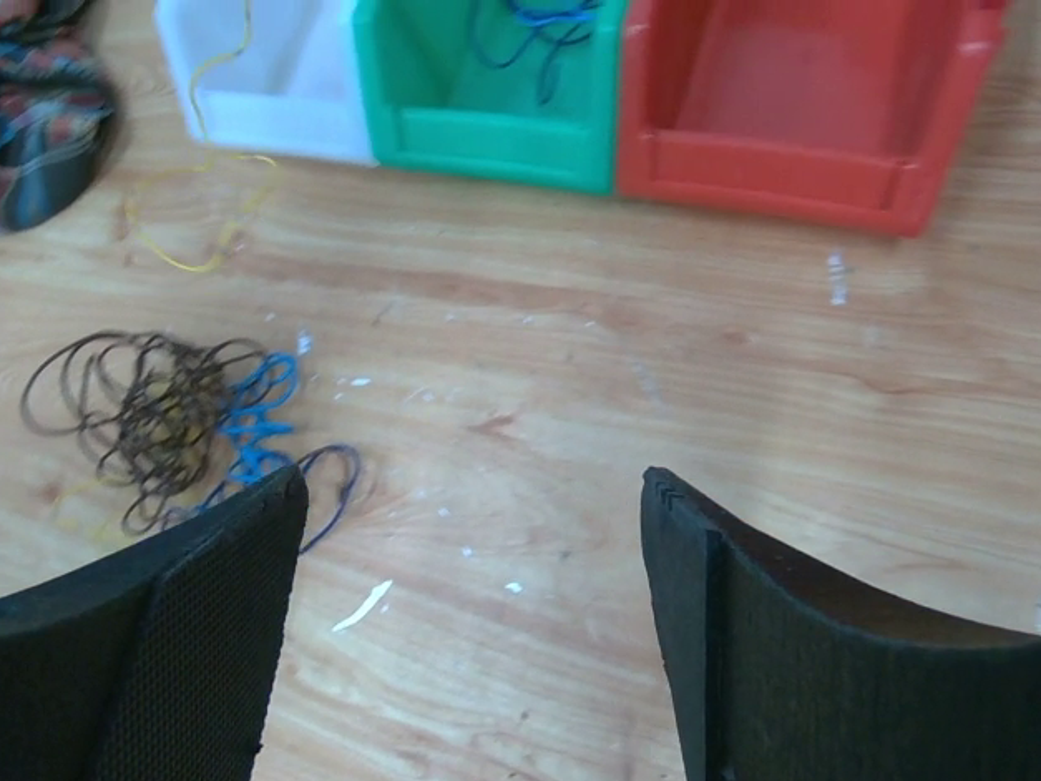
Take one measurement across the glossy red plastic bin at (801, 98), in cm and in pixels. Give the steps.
True size ≈ 11.9 cm
Edge pixels: (622, 107), (967, 118)
Size in pixels = √((967 - 622)² + (118 - 107)²) = 345 px
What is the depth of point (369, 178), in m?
0.384
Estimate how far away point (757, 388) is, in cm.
29.3
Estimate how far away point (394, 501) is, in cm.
33.1
